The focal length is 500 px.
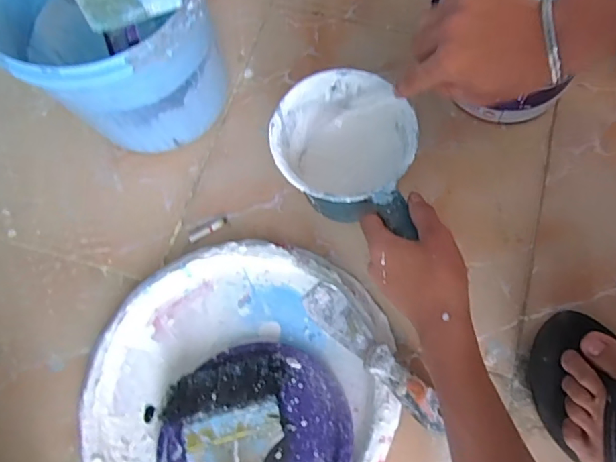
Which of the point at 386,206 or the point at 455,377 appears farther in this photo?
the point at 386,206

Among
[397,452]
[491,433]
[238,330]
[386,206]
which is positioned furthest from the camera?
[238,330]

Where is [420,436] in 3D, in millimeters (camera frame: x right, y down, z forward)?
(117, 210, 513)

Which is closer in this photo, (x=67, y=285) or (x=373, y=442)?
(x=373, y=442)

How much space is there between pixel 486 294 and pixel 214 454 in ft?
1.04

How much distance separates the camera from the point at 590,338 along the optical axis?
0.47m

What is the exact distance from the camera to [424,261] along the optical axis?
397 millimetres

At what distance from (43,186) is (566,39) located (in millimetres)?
592

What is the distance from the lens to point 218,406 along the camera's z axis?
0.51 metres

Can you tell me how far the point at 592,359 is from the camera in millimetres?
466

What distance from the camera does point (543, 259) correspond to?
21.69 inches

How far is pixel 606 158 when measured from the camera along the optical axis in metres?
0.58

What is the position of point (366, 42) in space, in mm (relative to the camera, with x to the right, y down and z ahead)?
(81, -258, 675)

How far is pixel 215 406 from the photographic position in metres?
0.52

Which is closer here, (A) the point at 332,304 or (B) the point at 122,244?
(A) the point at 332,304

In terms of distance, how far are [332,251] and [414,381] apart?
0.558 feet

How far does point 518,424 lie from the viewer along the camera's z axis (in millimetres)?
503

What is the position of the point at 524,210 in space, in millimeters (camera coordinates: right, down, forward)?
(260, -25, 576)

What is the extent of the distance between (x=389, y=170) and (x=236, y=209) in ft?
0.63

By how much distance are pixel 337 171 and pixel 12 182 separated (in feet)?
1.30

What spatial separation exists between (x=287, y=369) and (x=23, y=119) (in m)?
0.46

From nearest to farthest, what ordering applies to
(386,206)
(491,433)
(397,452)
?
1. (491,433)
2. (386,206)
3. (397,452)

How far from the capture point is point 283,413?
519mm
